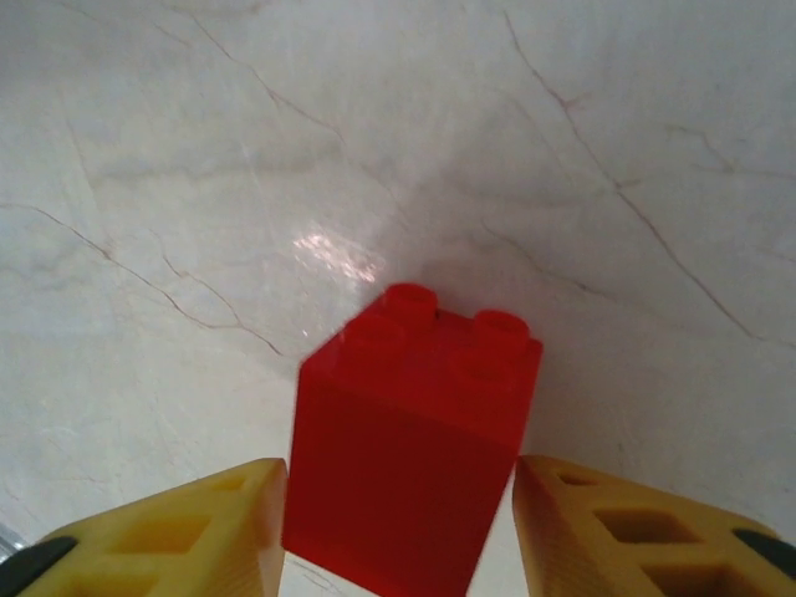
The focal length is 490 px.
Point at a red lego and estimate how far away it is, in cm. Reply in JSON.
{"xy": [413, 404], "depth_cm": 6.5}
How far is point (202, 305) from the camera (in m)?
0.114
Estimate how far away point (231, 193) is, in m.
0.100
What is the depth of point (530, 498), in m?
0.083
